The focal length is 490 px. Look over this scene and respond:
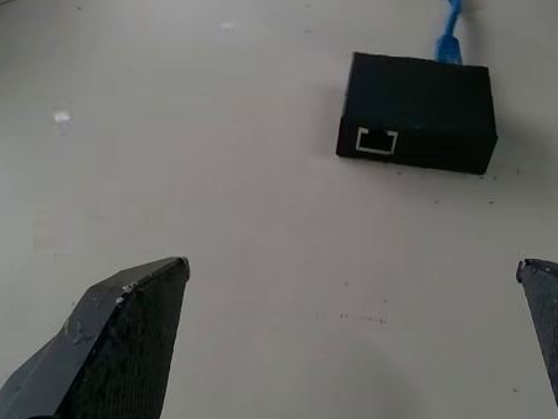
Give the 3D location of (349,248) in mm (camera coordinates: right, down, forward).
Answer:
(23, 13, 158)

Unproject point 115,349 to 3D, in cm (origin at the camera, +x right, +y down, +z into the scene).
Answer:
(-2.3, 1.9, 6.7)

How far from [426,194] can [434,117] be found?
0.03 metres

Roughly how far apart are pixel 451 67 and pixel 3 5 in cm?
23.2

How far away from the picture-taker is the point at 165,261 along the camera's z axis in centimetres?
9.6

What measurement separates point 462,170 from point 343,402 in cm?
10.5

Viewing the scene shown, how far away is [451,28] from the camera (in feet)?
0.78

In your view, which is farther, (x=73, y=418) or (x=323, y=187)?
(x=323, y=187)

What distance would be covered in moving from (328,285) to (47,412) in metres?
0.10

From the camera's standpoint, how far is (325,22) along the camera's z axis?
25.0 cm

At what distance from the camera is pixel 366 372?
128 mm

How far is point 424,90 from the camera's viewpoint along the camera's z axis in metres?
0.19

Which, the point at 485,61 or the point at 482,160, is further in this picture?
the point at 485,61

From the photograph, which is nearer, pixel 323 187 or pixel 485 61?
pixel 323 187

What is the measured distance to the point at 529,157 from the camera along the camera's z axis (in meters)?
0.19

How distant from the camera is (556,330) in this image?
84 mm

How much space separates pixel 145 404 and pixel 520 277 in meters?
0.08

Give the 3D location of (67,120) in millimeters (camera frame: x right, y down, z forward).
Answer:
(-87, -37, 206)

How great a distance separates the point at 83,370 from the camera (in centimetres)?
6.1

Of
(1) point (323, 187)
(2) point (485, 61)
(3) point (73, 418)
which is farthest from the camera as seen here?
(2) point (485, 61)

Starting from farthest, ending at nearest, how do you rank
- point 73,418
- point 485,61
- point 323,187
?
point 485,61 → point 323,187 → point 73,418

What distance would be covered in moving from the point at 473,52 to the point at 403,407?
176mm

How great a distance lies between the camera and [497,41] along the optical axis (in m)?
0.23
